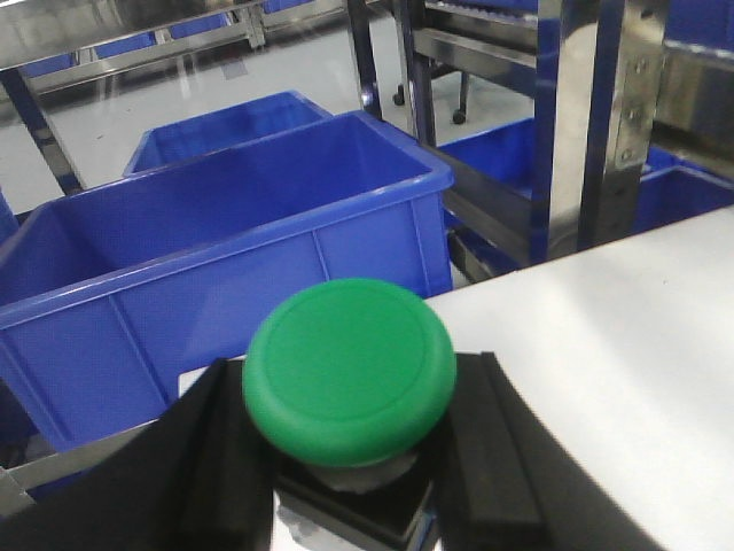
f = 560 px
The depth of the green button @ (x=350, y=372) is 96 mm.
The physical width of the green button @ (x=350, y=372) comes out to 37 mm.
